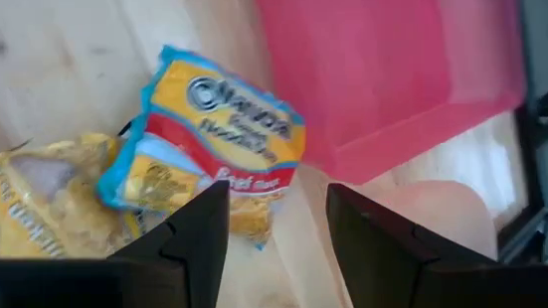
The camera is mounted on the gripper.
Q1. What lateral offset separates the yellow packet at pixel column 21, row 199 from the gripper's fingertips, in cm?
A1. Left 13.3cm

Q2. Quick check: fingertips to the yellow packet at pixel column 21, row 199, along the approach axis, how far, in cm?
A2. Around 5.4cm

